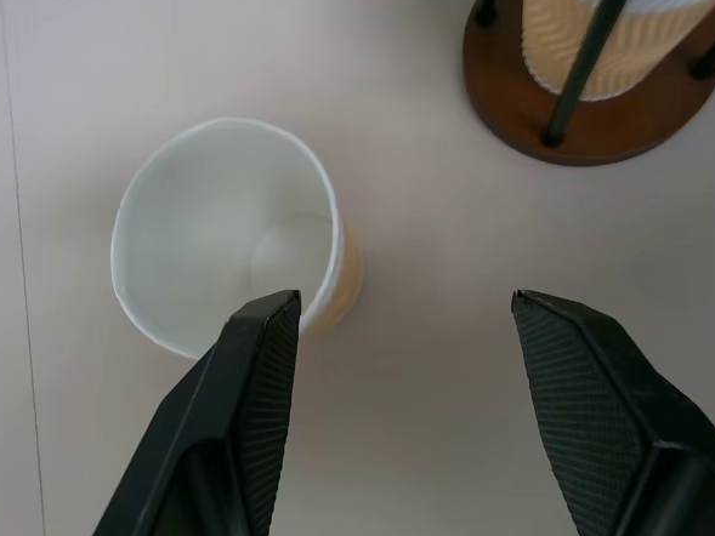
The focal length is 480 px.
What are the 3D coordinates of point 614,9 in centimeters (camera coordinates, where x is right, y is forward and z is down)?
(7.1, 13.0, -7.1)

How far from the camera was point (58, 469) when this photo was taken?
250 mm

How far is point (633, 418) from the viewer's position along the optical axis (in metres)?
0.061

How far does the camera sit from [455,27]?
0.733ft

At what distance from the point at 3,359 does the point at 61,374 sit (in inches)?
1.56

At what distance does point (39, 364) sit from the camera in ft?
0.843

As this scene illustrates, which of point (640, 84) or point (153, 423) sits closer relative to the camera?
point (153, 423)

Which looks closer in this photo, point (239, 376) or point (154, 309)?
point (239, 376)

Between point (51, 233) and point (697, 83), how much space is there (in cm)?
32.2

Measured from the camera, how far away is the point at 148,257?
0.159m

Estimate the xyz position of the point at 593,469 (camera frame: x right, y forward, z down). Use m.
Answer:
(0.035, 0.070, 0.030)

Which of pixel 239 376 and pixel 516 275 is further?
pixel 516 275

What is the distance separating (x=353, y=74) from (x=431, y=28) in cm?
4.2

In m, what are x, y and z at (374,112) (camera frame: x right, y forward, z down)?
(0.008, 0.227, -0.074)

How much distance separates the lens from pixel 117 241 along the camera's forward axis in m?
0.147

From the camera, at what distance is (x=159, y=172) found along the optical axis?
155 millimetres

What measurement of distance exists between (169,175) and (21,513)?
223 mm

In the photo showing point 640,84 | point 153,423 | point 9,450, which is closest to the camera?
point 153,423

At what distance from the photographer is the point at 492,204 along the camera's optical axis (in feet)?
0.697

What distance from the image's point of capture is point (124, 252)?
15.0 centimetres

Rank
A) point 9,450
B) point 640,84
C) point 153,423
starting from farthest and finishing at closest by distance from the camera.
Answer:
point 9,450, point 640,84, point 153,423

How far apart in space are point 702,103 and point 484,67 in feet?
0.292

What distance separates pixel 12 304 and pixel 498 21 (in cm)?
29.3
